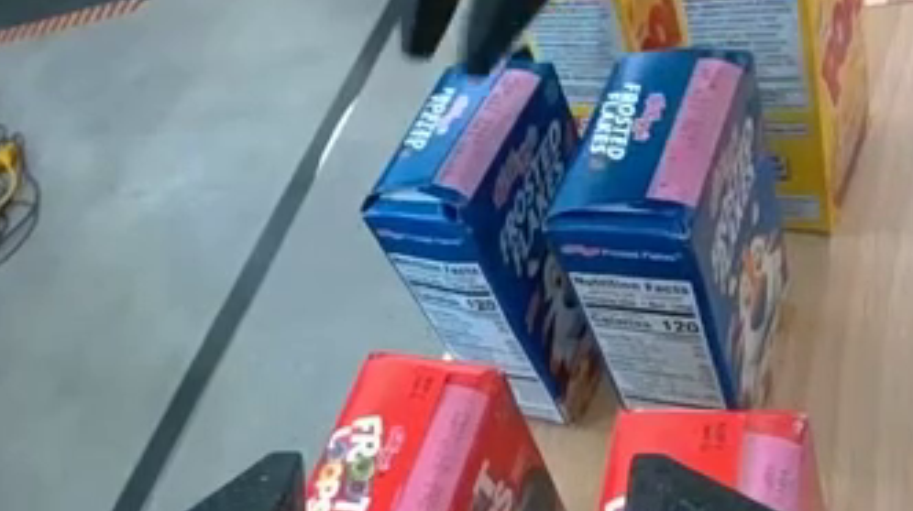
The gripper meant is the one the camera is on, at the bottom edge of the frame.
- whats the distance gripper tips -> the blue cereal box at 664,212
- 14.4 centimetres
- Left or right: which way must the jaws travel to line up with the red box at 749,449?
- Right
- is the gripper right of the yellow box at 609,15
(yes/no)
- No
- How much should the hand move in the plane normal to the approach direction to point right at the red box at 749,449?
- Right: 6.3 centimetres, down: 2.7 centimetres
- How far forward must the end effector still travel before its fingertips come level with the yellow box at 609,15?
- 23.7 centimetres
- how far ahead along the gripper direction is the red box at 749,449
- 6.4 centimetres
